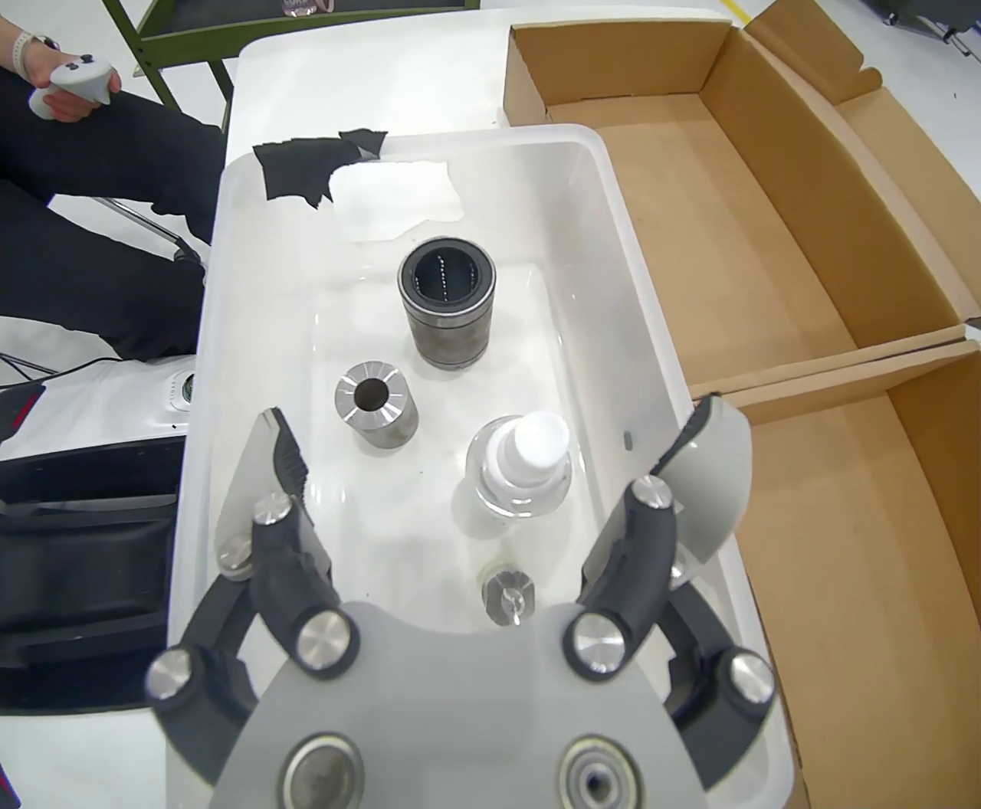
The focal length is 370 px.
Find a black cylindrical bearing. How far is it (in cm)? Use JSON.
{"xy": [447, 279], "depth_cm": 20.6}
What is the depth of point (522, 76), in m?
0.27
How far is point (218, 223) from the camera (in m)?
0.17
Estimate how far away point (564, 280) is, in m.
0.25
